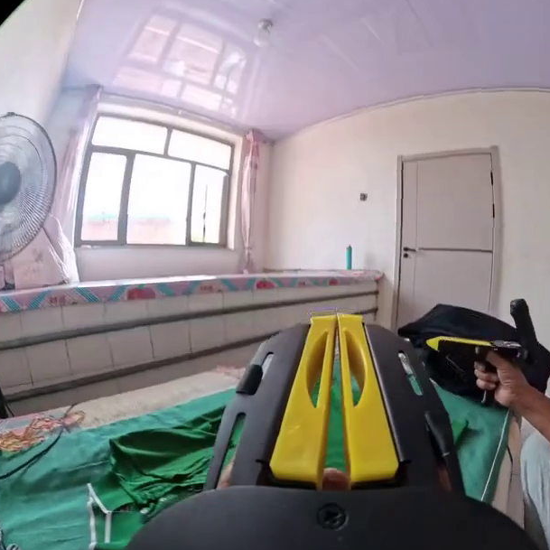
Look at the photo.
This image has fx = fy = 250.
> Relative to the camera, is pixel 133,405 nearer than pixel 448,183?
Yes
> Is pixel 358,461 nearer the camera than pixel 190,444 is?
Yes
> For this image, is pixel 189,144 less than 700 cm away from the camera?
Yes
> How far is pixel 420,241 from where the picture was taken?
240 cm
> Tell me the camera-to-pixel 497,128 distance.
174 cm
